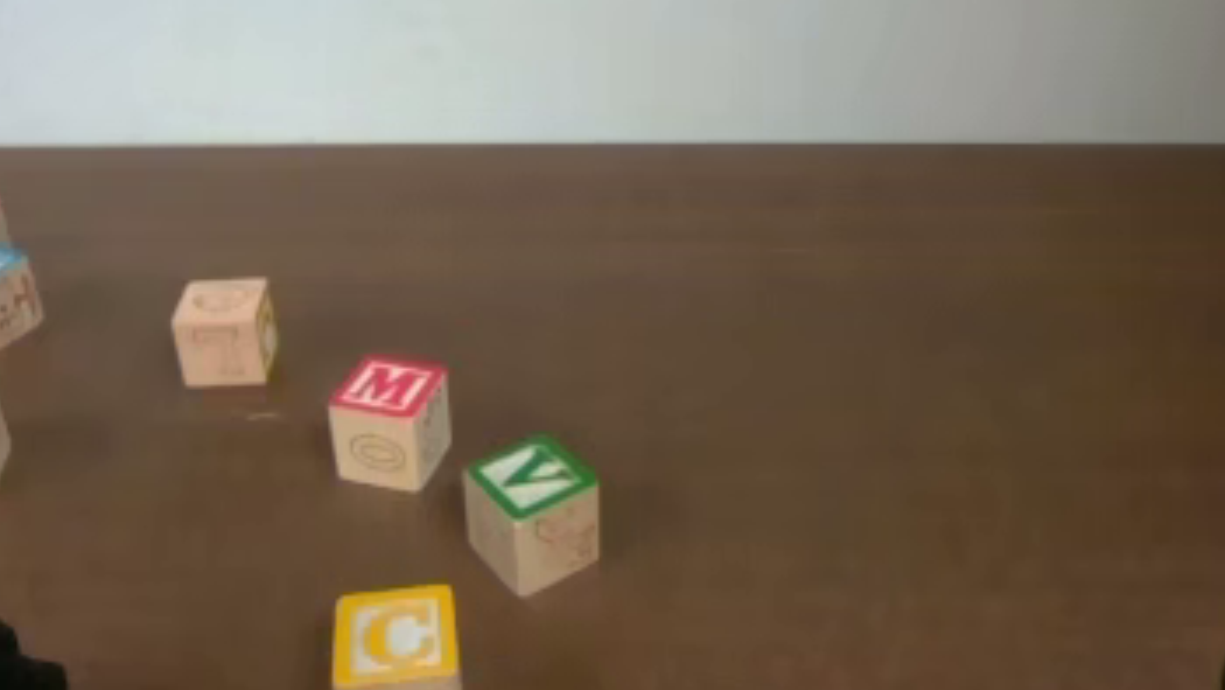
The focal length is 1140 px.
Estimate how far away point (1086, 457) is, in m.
0.391
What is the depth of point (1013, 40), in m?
0.597
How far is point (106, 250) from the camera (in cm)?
53.0
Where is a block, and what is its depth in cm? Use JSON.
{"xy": [397, 663], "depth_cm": 28.0}
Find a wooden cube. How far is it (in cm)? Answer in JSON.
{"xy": [390, 422], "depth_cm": 36.6}
